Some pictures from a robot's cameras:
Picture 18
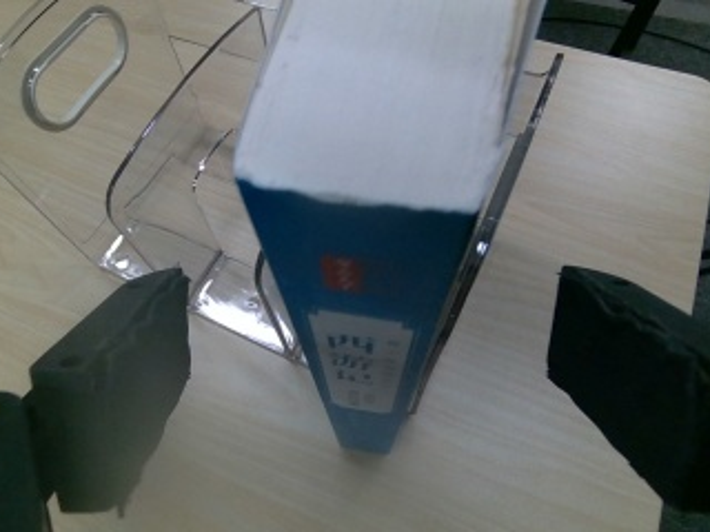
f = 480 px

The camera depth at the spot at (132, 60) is two hundred ninety-one millimetres.
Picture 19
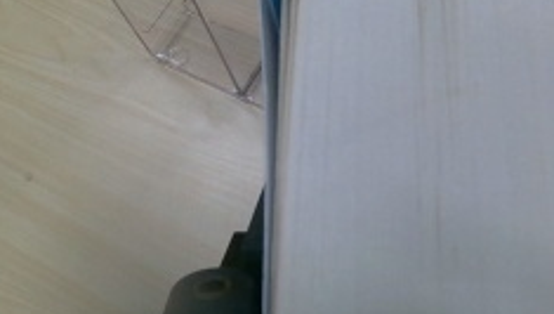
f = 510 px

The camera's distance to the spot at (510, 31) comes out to seventy-one millimetres.
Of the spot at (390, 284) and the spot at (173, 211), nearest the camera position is the spot at (390, 284).
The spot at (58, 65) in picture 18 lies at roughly four hundred twenty-six millimetres from the camera.
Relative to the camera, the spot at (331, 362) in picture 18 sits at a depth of one hundred thirteen millimetres.
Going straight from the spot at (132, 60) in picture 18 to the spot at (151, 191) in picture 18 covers one hundred thirteen millimetres.
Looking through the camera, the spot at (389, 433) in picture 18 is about one hundred ninety-four millimetres away.
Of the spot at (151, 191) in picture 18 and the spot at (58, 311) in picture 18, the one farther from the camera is the spot at (58, 311) in picture 18.
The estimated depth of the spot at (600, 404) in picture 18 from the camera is eighty-five millimetres.
